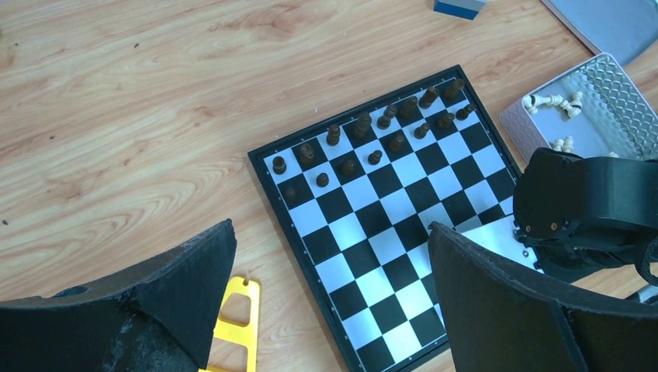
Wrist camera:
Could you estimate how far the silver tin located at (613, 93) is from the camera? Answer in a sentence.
The depth at the silver tin located at (613, 93) is 48.9 centimeters.
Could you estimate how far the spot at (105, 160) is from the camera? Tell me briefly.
The depth at the spot at (105, 160) is 40.9 centimeters.
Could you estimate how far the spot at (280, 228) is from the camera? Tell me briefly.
The depth at the spot at (280, 228) is 41.8 centimeters.
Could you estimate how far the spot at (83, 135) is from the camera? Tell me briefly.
The depth at the spot at (83, 135) is 41.2 centimeters.
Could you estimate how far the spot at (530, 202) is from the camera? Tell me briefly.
The depth at the spot at (530, 202) is 22.2 centimeters.
